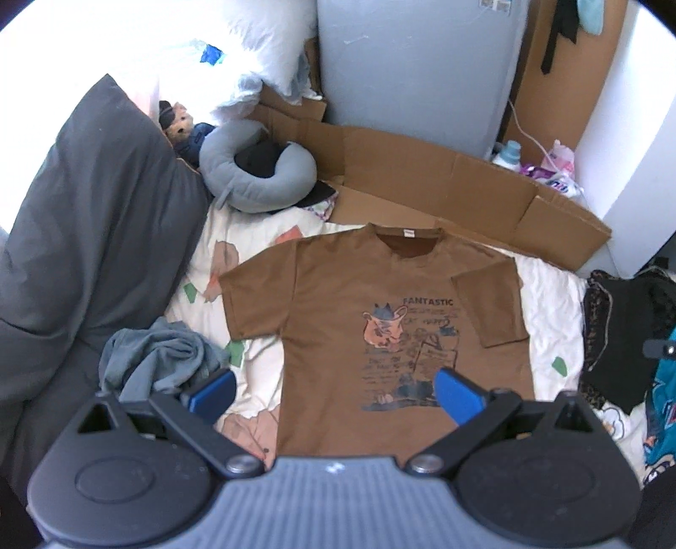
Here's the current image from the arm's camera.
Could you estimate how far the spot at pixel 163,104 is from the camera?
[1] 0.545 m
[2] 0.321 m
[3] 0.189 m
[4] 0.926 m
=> [1] 0.545 m
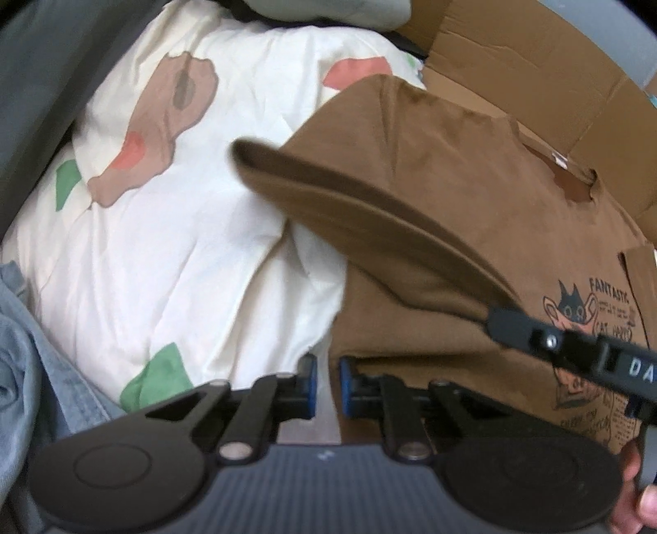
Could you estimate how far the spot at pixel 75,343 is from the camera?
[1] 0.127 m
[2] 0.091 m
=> [1] 0.127 m
